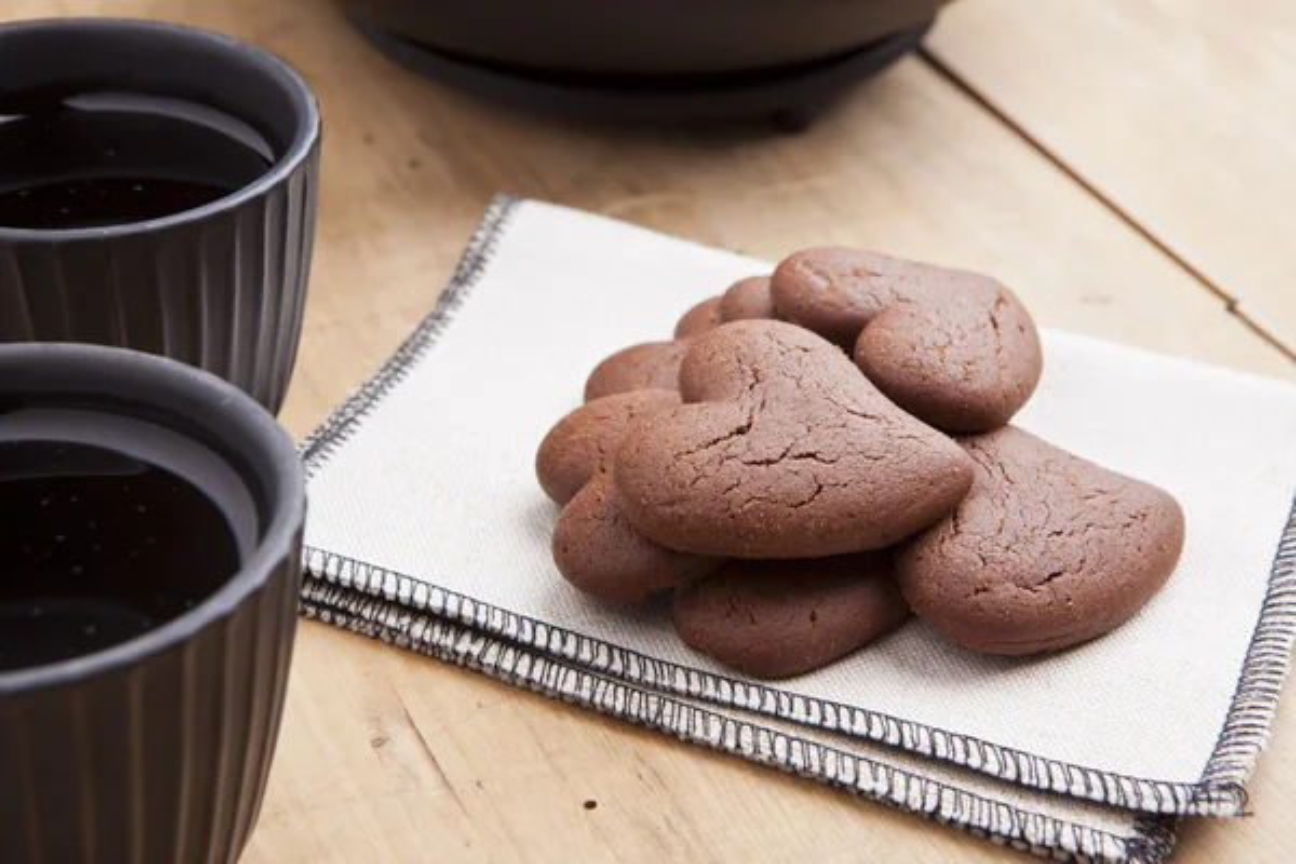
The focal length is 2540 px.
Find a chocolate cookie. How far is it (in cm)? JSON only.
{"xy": [783, 452], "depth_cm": 46.3}
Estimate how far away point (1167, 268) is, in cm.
60.7
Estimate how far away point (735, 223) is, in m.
0.619
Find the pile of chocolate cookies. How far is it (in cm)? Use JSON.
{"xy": [847, 476], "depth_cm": 46.0}
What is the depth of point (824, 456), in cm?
46.2
